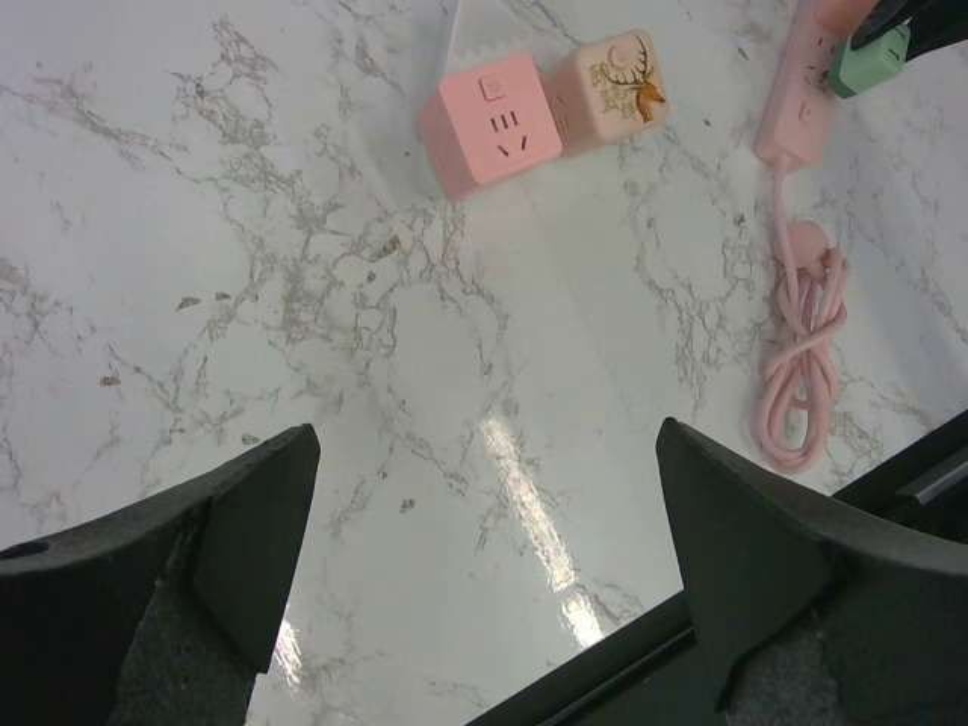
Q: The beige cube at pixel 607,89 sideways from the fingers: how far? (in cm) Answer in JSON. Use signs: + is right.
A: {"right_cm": 7.0}
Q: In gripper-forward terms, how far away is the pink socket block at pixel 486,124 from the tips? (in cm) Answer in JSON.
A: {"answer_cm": 22.7}
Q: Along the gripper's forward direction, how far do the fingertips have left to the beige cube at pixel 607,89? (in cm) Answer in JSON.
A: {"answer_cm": 26.5}
